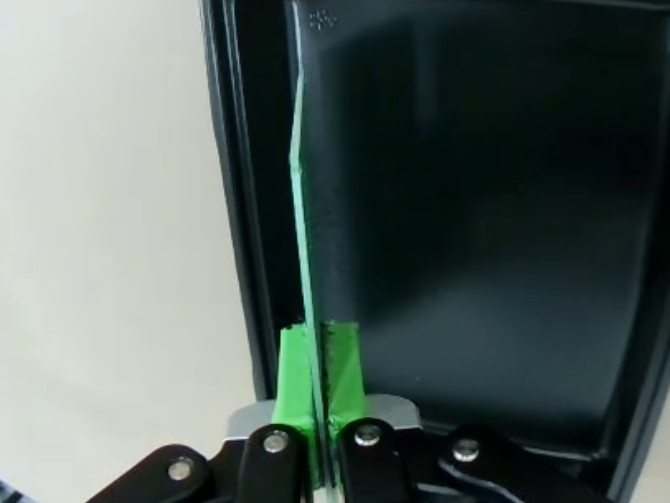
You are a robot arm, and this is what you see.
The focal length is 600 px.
1. Which is the more distant of the spot at x=306, y=366 and the spot at x=117, y=61? Answer in a sentence.
I'd go with the spot at x=117, y=61.
2. How far is it from the spot at x=83, y=220 over to the spot at x=456, y=226? [cm] Answer in a sentence.
They're about 17.1 cm apart.
3. Is the spot at x=570, y=25 set back farther from the camera than the spot at x=136, y=51? Yes or no?
no
4. How much distance separates the camera from the spot at x=83, y=220? [cm] Tell me briefly.
Somewhere near 25.9 cm.
5. Depth estimate for the spot at x=456, y=226, please. [cm] Answer in a sentence.
That's 18.6 cm.
6. From this vantage point, how far off is the spot at x=144, y=390? [cm] Answer in a sentence.
The camera is 30.3 cm from the spot at x=144, y=390.
7. Tell me the distance between the spot at x=136, y=51 and the spot at x=144, y=390. [cm] Tell me briefly.
Around 17.9 cm.
8. what is distance between the spot at x=570, y=25 and the spot at x=306, y=366
[cm] Tell me briefly.
Looks like 11.1 cm.
